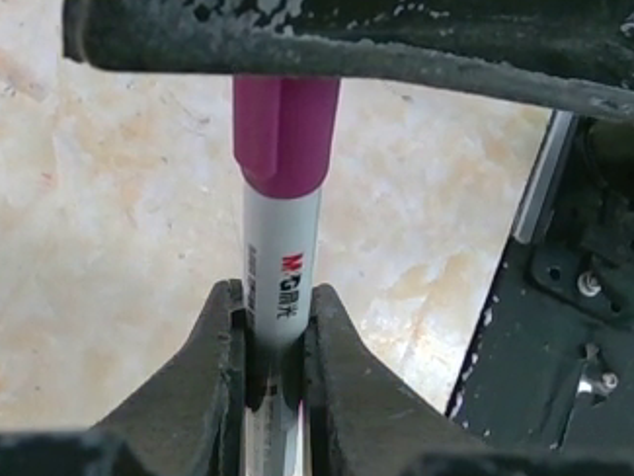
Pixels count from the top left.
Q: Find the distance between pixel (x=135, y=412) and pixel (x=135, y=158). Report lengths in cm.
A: 30.8
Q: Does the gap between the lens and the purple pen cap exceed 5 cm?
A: Yes.
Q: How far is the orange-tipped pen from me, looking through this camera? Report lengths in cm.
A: Not in view.
